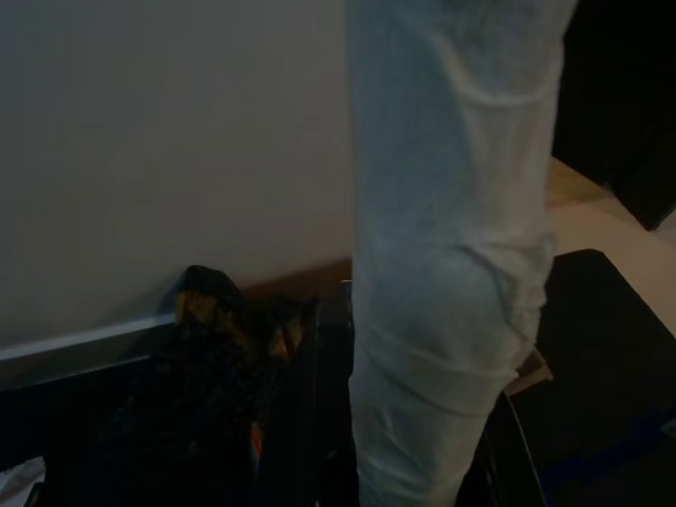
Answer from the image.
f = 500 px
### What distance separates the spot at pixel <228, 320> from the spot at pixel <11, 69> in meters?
About 0.327 m.

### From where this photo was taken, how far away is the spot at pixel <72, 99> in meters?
About 0.414 m.

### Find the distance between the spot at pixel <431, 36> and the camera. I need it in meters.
About 0.046 m.

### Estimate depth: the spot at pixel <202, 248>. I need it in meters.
About 0.615 m.

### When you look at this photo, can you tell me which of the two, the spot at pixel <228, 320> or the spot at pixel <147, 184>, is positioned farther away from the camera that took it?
The spot at pixel <228, 320>.

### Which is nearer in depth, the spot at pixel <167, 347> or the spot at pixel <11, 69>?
The spot at pixel <11, 69>.

